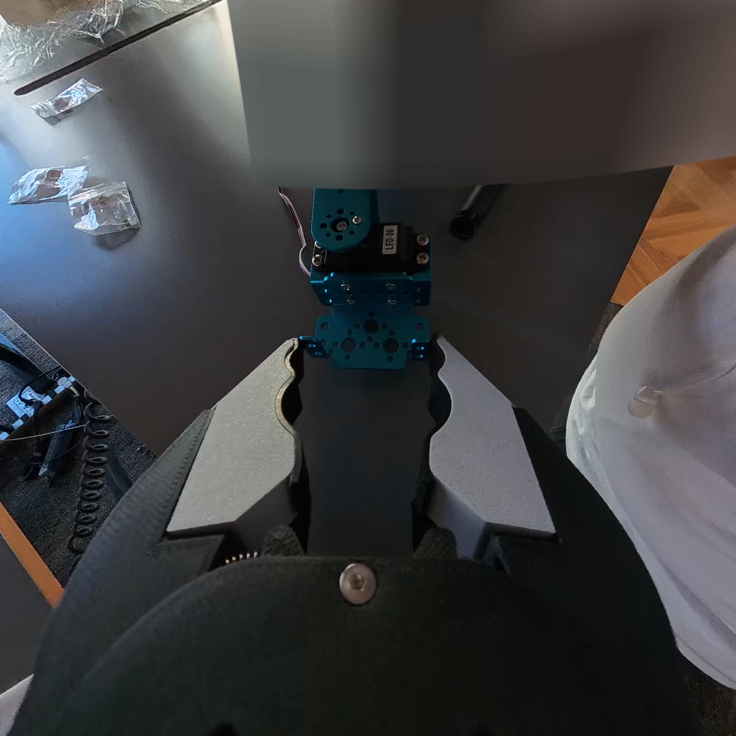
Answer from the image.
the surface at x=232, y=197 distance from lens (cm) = 23
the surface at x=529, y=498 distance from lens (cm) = 7
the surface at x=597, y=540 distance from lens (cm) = 6
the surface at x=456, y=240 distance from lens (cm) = 20
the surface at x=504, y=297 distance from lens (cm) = 18
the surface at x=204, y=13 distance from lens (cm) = 40
